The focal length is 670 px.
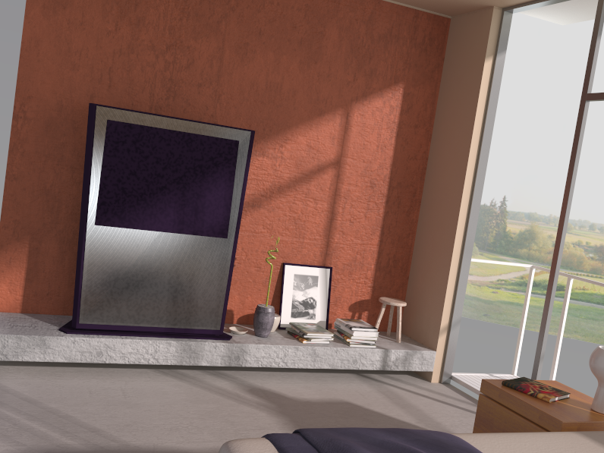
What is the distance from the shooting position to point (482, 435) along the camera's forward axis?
3017 millimetres

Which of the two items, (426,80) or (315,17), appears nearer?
(315,17)

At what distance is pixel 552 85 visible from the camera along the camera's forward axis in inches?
836

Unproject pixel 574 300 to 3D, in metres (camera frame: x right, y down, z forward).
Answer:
(8.49, 2.30, 21.30)

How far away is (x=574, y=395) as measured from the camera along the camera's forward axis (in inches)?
154

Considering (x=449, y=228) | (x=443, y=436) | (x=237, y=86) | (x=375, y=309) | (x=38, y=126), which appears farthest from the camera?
(x=375, y=309)

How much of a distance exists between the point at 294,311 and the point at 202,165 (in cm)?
157

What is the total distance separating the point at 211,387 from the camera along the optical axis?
4765mm

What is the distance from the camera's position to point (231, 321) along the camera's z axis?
5575 mm

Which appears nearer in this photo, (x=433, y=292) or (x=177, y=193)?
(x=177, y=193)

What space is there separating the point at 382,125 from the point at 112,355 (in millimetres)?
2957

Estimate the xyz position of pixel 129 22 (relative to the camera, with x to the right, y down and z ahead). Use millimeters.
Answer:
(-1280, -1513, 4933)

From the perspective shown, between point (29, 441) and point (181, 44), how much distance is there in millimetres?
3033

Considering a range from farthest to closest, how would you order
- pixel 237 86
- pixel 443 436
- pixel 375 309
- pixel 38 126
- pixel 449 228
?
pixel 375 309, pixel 449 228, pixel 237 86, pixel 38 126, pixel 443 436

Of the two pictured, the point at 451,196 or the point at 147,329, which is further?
the point at 451,196

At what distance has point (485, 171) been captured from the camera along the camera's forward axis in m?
5.64

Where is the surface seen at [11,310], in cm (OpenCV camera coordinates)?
(-213, 62, 488)

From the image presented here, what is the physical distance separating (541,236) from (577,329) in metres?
3.10

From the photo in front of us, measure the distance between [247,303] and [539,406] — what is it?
266 cm

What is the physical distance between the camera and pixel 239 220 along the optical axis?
5044 millimetres

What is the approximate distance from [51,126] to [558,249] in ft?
12.2

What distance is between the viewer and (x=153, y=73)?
5.05 m

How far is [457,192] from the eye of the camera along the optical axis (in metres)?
5.67
